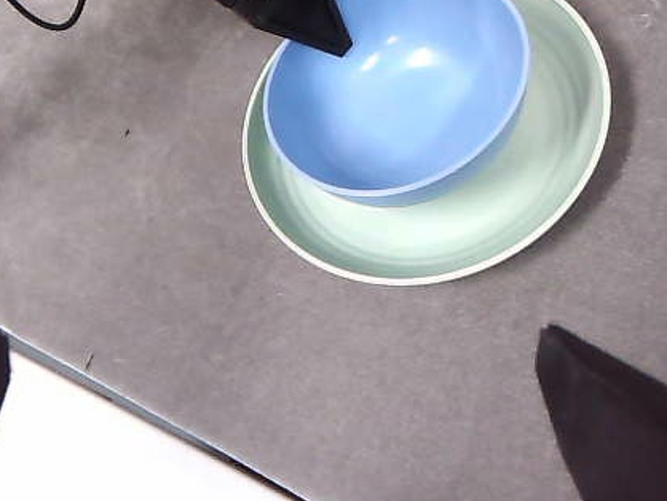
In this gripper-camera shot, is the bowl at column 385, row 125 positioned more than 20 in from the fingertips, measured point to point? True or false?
false

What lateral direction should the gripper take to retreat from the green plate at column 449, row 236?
left

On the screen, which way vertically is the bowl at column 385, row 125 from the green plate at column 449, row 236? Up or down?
up

